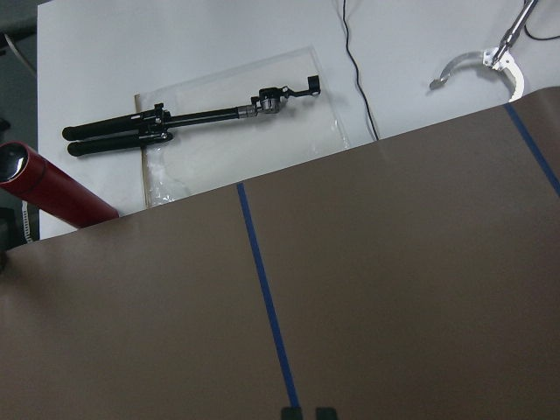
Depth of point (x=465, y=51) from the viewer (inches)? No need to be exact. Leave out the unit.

29

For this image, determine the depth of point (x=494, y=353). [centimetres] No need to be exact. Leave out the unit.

46

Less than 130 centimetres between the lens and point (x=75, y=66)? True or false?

true

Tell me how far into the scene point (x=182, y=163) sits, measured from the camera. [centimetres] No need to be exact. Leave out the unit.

75

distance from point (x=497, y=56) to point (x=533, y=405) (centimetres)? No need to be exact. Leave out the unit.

55

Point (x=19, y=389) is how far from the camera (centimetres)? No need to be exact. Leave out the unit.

52

